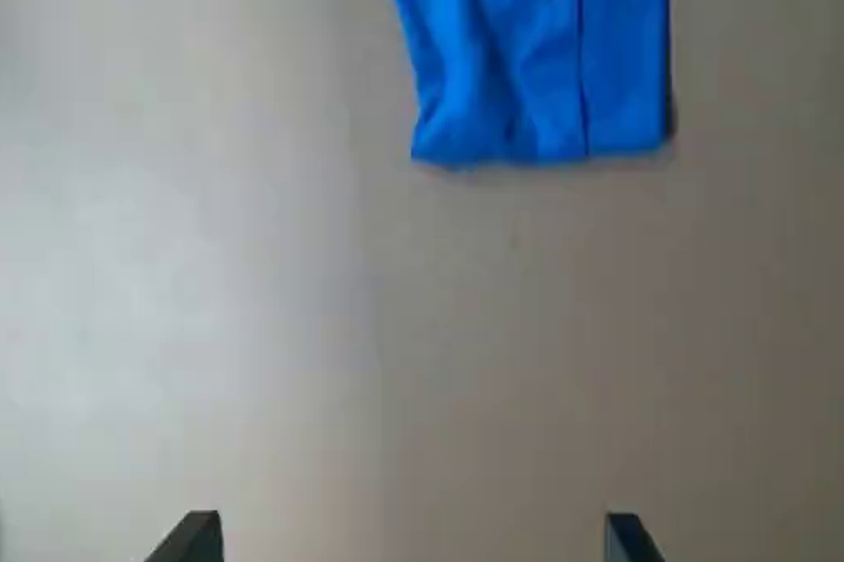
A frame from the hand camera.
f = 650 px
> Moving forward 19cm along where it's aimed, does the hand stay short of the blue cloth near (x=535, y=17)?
yes
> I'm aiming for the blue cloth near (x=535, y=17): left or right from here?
Right, as far as I can tell.
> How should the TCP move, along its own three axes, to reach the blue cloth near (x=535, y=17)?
Go 6.0cm right, 19.8cm up and 27.8cm forward.
